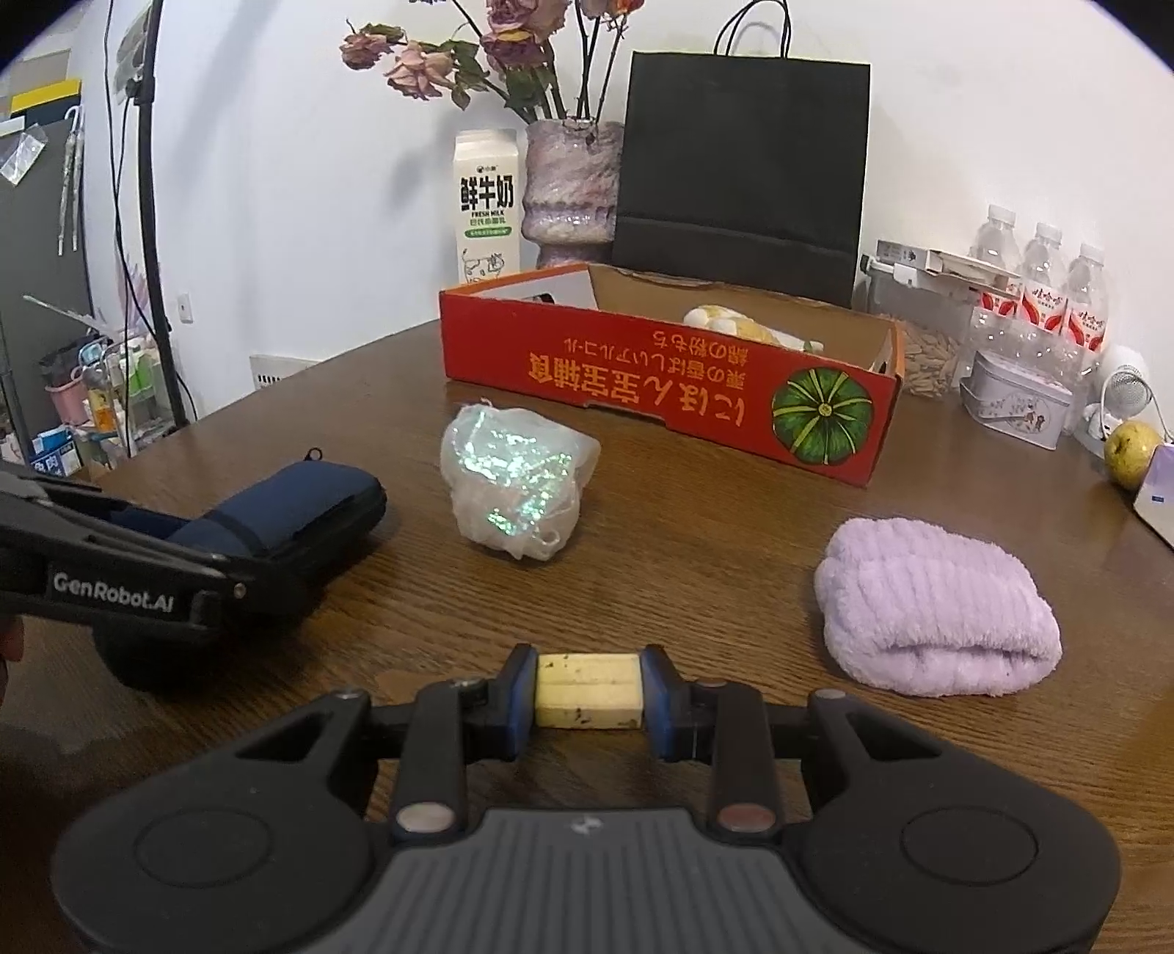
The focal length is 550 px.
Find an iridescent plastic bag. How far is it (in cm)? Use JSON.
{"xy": [515, 472], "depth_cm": 19.3}
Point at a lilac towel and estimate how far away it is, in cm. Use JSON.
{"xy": [927, 610], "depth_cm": 15.0}
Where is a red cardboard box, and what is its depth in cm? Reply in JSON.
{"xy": [580, 336], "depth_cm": 33.6}
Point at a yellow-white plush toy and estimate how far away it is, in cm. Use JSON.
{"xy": [735, 319], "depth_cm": 33.4}
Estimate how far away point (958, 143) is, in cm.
37.8
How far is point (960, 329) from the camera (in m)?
0.410
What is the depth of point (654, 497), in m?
0.273
